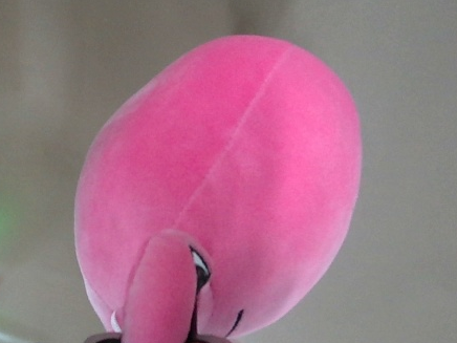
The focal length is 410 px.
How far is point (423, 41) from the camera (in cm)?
43.1
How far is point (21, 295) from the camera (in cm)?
83.5
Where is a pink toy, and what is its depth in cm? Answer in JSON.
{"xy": [223, 168], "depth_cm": 17.0}
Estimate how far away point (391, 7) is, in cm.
42.3
